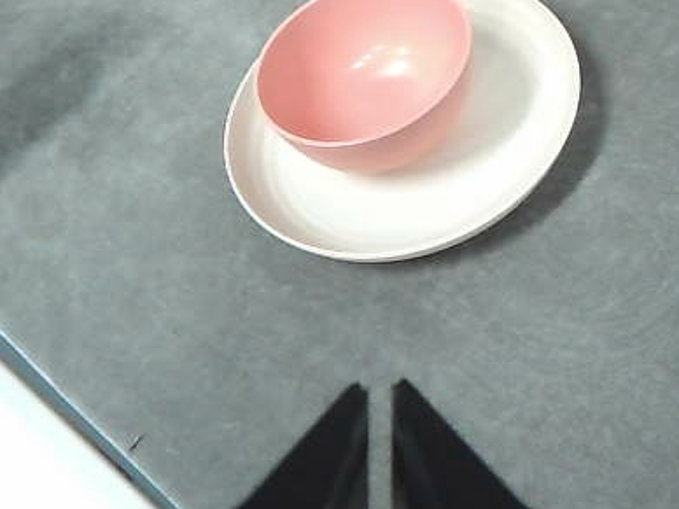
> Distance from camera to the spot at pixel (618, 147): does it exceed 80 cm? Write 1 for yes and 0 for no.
0
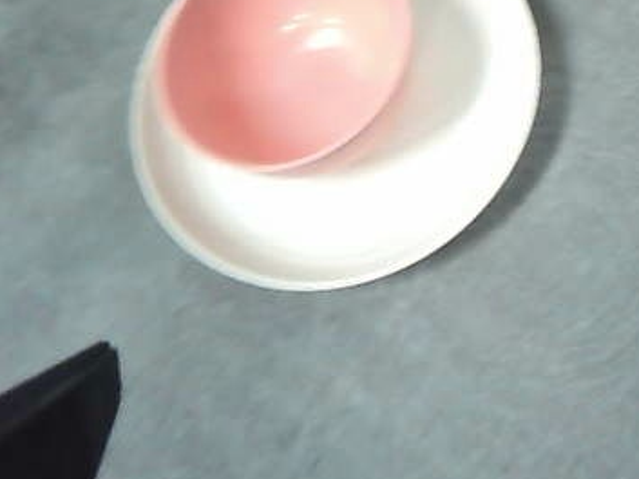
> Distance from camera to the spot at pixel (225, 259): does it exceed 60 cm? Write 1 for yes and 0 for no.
0
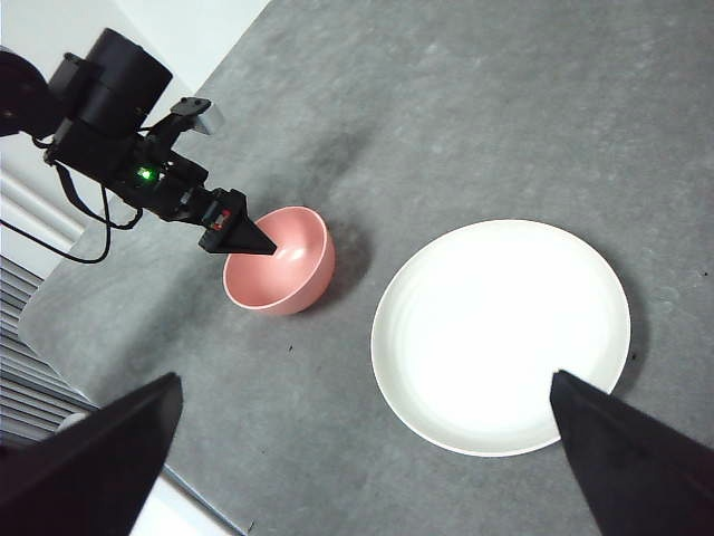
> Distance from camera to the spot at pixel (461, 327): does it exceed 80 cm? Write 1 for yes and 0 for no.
0
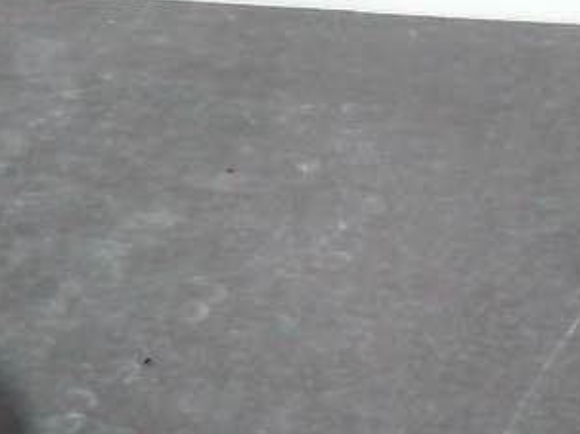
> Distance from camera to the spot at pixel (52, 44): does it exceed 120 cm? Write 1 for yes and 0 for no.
0
